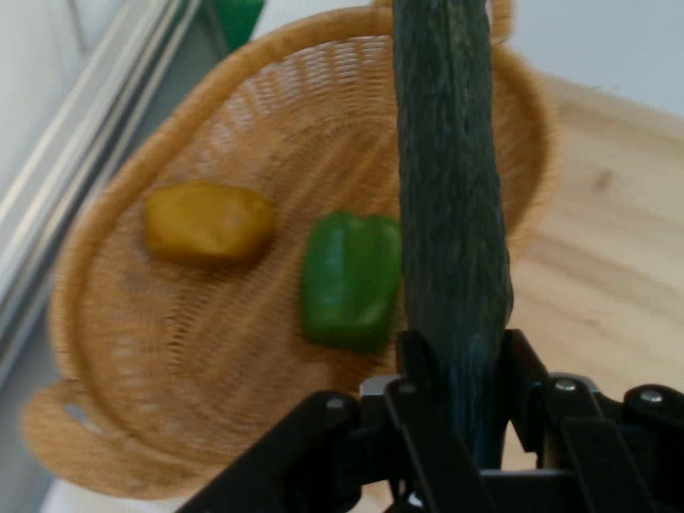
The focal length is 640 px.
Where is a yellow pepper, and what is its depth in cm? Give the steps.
Location: (210, 223)
Edge pixels: (143, 223), (275, 223)
Apparent size = 275 − 143 = 132 px
Real size ≈ 8.7 cm
Distance = focal length × real size ÷ apparent size = 640 × 8.7 ÷ 132 = 42.2 cm
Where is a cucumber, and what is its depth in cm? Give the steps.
Location: (449, 181)
Edge pixels: (403, 235), (505, 229)
Apparent size = √((505 − 403)² + (235 − 229)²) = 102 px
Real size ≈ 2.8 cm
Distance = focal length × real size ÷ apparent size = 640 × 2.8 ÷ 102 = 17.6 cm
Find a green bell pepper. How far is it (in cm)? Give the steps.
Location: (348, 280)
Edge pixels: (344, 348), (357, 216)
Apparent size = √((357 − 344)² + (348 − 216)²) = 133 px
Real size ≈ 8.2 cm
Distance = focal length × real size ÷ apparent size = 640 × 8.2 ÷ 133 = 39.5 cm
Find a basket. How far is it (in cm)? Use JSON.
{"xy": [139, 353], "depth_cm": 43.6}
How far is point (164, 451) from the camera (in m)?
0.352
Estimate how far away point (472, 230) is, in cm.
17.2
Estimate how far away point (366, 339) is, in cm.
38.7
